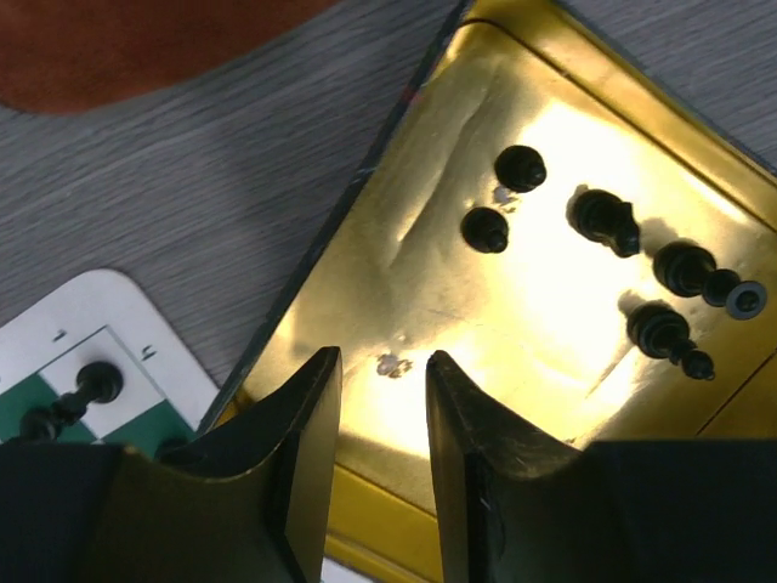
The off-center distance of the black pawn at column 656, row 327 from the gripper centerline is 100 mm right.
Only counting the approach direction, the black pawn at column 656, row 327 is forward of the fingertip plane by 32 mm.
